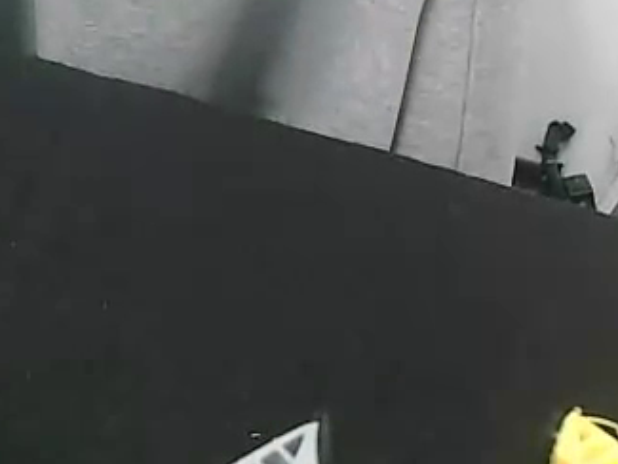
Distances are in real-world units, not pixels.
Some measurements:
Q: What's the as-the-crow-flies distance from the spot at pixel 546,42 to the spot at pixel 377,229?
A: 143.1 cm.
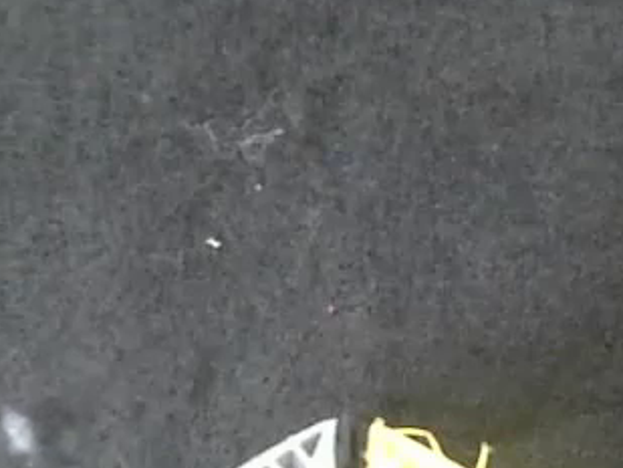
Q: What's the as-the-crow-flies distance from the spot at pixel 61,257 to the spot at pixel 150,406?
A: 2.7 cm.
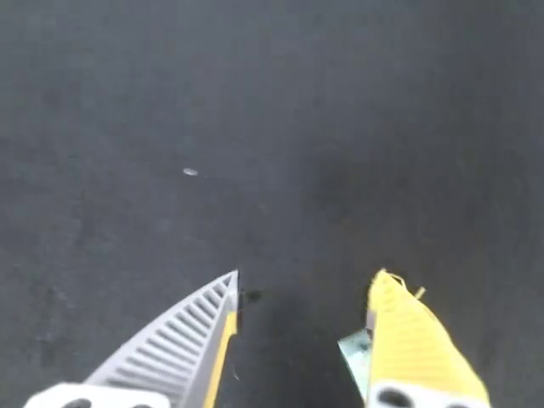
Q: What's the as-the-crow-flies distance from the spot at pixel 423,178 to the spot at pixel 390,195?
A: 1.7 cm.
